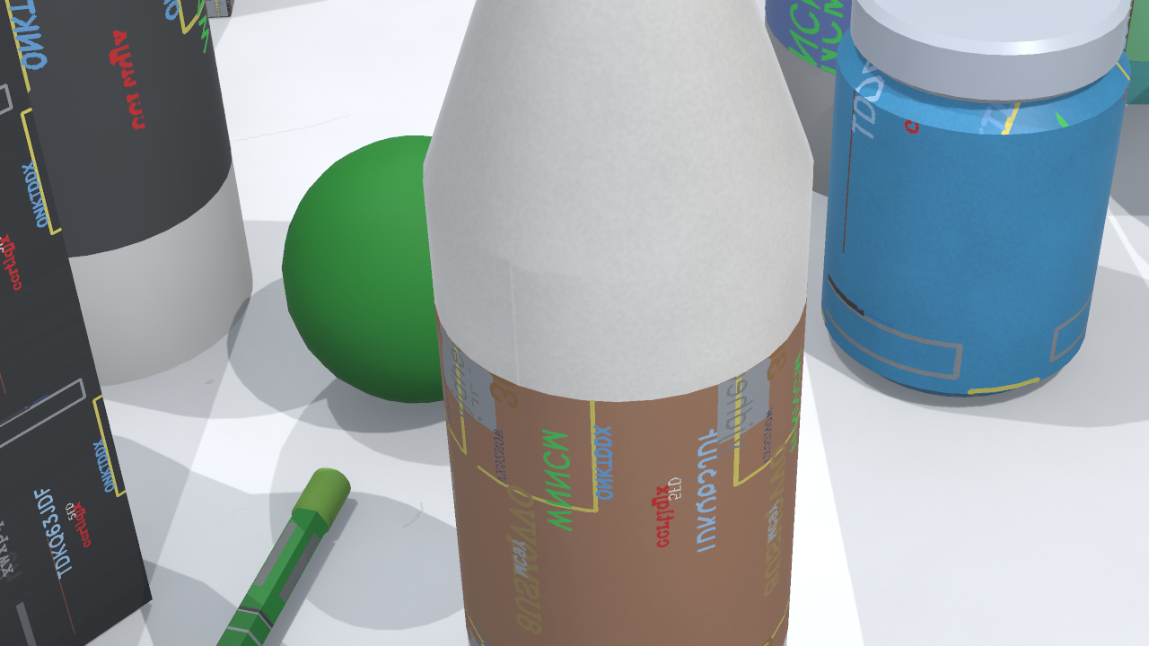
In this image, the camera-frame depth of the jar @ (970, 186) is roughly 40 cm.
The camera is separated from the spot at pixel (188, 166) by 44 cm.
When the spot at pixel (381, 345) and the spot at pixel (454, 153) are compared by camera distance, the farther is the spot at pixel (381, 345).
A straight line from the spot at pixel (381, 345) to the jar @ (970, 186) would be 14 cm long.
